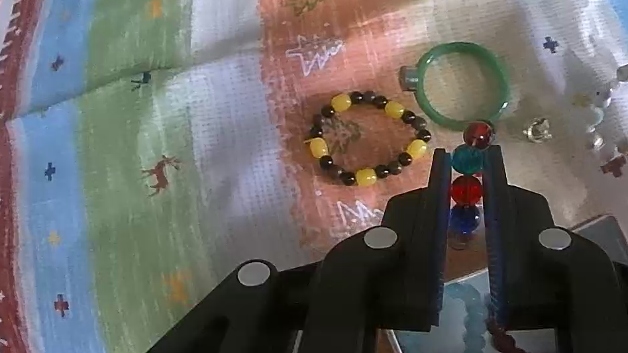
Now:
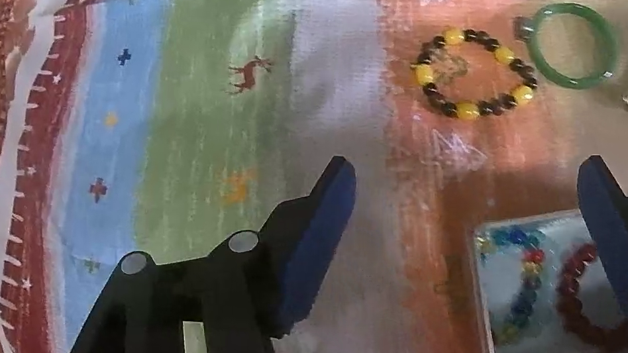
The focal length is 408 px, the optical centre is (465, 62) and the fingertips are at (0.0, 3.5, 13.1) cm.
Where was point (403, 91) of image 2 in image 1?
[302, 168]
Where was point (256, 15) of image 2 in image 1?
[154, 115]
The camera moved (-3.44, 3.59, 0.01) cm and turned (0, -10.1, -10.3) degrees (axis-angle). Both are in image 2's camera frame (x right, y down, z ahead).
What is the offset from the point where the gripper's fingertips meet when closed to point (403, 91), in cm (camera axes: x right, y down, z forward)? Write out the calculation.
In image 1: (302, 168)
Lens distortion: too large to triangulate
Depth by eye ≈ 27.2 cm
Right of the camera = (x − centre x) × depth / focal length = (403 − 465) × 27.2 / 408 = -4.1 cm
Down from the camera = (y − centre y) × depth / focal length = (91 − 62) × 27.2 / 408 = 1.9 cm
Offset = (right, down, depth) − fingertips = (-4.1, 1.9, 27.2) − (0.0, 3.5, 13.1) = (-4.1, -1.6, 14.1) cm
Would the fingertips close on that exact spot? no
